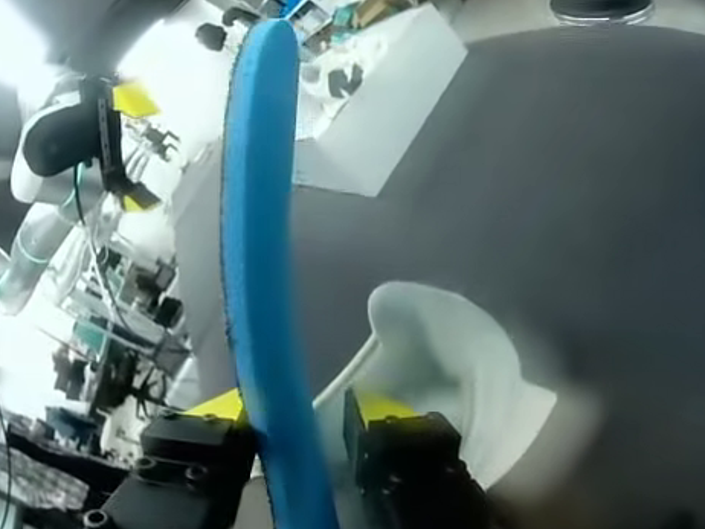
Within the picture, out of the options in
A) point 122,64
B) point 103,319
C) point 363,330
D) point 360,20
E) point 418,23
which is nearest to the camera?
point 363,330

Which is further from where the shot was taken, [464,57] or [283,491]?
[464,57]

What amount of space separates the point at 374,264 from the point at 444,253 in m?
0.079

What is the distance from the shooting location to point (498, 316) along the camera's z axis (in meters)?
0.203

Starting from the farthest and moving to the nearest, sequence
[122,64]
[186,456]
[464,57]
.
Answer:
[122,64]
[464,57]
[186,456]

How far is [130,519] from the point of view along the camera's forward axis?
40 millimetres

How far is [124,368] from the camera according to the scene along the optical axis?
2452 mm

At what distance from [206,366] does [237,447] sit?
45.9cm

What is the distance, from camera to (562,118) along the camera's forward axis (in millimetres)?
228

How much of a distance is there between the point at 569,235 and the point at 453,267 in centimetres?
9.8

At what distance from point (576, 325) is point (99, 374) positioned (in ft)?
7.252

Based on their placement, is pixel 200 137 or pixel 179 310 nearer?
pixel 179 310

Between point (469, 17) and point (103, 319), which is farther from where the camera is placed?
point (469, 17)

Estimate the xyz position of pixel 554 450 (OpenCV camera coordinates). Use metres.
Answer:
(0.118, 0.101, 0.132)

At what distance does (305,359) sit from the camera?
0.314 meters

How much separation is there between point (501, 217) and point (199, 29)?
4896 millimetres

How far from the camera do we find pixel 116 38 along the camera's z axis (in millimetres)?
2731

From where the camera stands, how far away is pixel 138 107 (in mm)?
174

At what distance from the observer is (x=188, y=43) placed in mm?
3393

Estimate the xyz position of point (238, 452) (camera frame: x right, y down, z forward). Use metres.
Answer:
(-0.029, 0.051, 0.073)

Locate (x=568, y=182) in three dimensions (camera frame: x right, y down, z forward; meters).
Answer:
(0.171, -0.063, 0.204)

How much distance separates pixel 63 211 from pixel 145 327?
1881 mm

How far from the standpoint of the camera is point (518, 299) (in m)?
0.199
